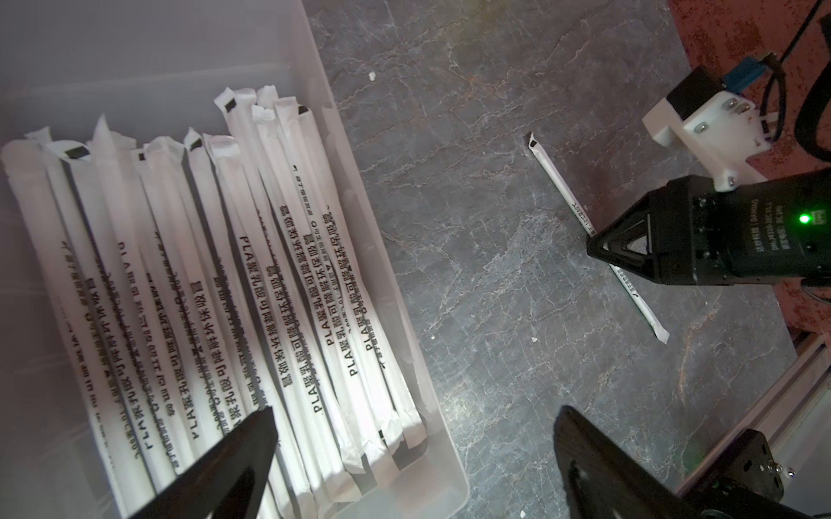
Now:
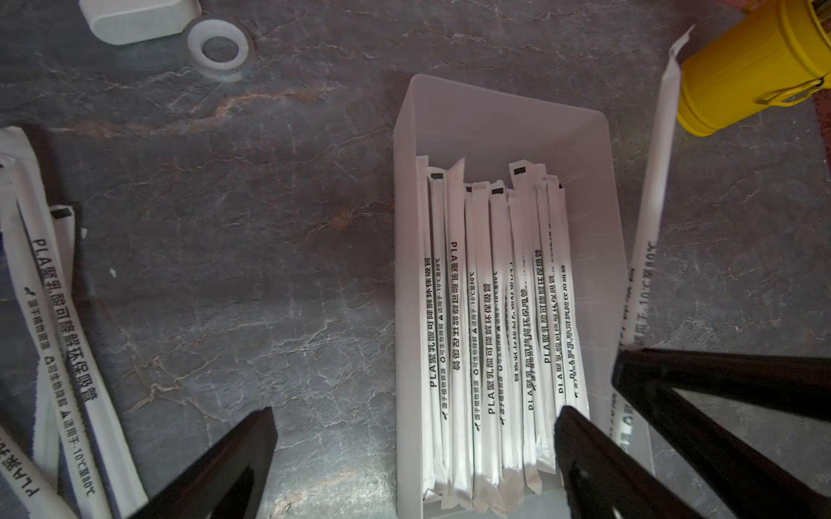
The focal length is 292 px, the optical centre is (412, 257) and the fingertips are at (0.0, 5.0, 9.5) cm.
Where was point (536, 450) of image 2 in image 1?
[339, 453]
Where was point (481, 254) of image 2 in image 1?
[185, 242]
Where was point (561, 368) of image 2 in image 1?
[348, 344]
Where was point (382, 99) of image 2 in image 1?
out of view
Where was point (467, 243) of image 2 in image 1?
[159, 232]
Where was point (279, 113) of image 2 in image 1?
out of view
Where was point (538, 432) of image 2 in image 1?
[337, 433]
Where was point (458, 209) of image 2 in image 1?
[117, 194]
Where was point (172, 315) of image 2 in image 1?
out of view
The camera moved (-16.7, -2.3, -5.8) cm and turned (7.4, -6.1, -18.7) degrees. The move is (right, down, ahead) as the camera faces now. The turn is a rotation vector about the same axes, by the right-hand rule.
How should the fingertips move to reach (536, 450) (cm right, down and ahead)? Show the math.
Same point in image 1: (339, 453)
Lens distortion: small
Without the rotation = (339, 453) rotated by (-7.4, 6.1, 18.7) degrees = (297, 472)
Shift in x = 297 - 536 = -239 px
Pixels from centre = 297 - 412 = -115 px
Depth = (focal length * move right - pixels from centre * move ahead) / shift = (292 * (-16.7) - (-115) * (-5.8)) / (-239) = (-4876.4 - 667) / (-239) = -5543.4 / (-239) = 23.2 cm
Right of the camera ≈ 9.9 cm
Down from the camera ≈ 14.5 cm
From the fingertips = (right, down, depth) - fingertips = (9.9, 14.5, 23.2) - (0.0, 5.0, 9.5) = (9.9, 9.5, 13.7) cm
Between the fingers? no
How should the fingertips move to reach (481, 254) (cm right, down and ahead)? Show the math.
Same point in image 1: (185, 242)
Lens distortion: small
Without the rotation = (185, 242) rotated by (-7.4, 6.1, 18.7) degrees = (242, 217)
Shift in x = 242 - 481 = -239 px
Pixels from centre = 242 - 412 = -170 px
Depth = (focal length * move right - pixels from centre * move ahead) / shift = (292 * (-16.7) - (-170) * (-5.8)) / (-239) = (-4876.4 - 986) / (-239) = -5862.4 / (-239) = 24.5 cm
Right of the camera = (x - centre x) * depth / focal length = (481 - 412) * 24.5 / 292 = 5.8 cm
Down from the camera = (y - centre y) * depth / focal length = (254 - 257) * 24.5 / 292 = -0.3 cm
From the fingertips = (right, down, depth) - fingertips = (5.8, -0.3, 24.5) - (0.0, 5.0, 9.5) = (5.8, -5.3, 15.0) cm
Between the fingers? no
